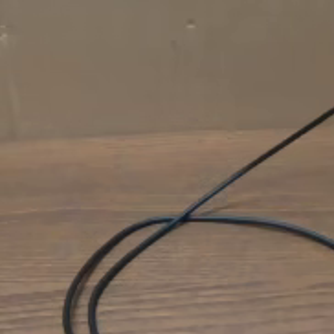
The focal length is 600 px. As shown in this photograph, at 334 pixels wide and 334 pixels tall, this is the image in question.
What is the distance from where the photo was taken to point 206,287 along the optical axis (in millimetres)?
410

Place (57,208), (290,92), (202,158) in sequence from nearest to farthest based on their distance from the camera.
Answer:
(57,208) < (202,158) < (290,92)

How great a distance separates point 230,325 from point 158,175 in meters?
0.209

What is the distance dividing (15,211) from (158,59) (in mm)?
217

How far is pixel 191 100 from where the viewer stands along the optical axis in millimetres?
629

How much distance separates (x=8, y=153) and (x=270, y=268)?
0.318 m

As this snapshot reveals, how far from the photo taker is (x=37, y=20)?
593 mm

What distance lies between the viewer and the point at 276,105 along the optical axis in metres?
0.631

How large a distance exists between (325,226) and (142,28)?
269 millimetres

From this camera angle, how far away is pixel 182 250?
44.8 centimetres

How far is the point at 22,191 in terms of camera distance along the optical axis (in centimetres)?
54.1

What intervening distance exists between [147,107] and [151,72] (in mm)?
39

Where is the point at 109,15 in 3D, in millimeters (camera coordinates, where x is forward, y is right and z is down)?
(591, -59, -152)

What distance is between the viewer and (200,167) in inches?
22.28

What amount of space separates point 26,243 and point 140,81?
23.0cm

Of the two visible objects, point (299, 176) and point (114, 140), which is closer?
point (299, 176)

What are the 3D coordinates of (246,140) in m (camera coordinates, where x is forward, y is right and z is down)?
(0.616, 0.081, -0.028)

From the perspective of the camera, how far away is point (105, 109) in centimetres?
63.4

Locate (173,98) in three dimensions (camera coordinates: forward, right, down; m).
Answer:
(0.628, 0.006, -0.073)

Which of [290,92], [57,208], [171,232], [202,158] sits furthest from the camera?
[290,92]

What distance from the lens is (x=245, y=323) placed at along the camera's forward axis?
37.7cm

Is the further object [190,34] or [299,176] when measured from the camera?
[190,34]
